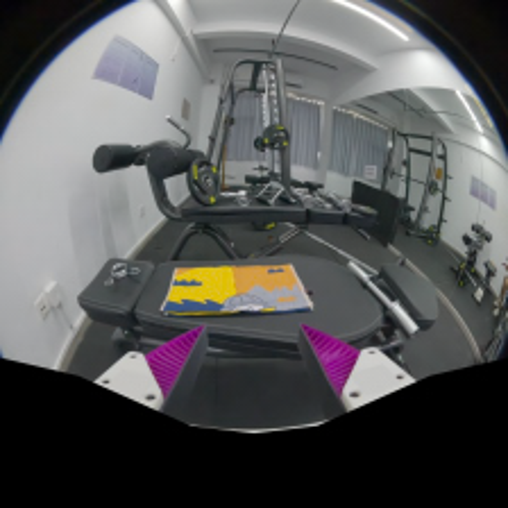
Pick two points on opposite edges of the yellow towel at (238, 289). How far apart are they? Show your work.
Actual span: about 35.9 cm
Edges: (168, 291), (302, 288)
Apparent span = sqrt((302 - 168)^2 + (291 - 288)^2) = 134 px
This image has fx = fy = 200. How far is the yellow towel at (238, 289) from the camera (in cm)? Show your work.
Distance from the camera = focal length * actual span / apparent span = 200 * 35.9 / 134 = 53.6 cm
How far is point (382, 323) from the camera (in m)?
0.531
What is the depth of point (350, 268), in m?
0.744
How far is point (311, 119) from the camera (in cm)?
395.2
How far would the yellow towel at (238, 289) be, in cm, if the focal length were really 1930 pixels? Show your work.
Distance from the camera = focal length * actual span / apparent span = 1930 * 35.9 / 134 = 517.1 cm
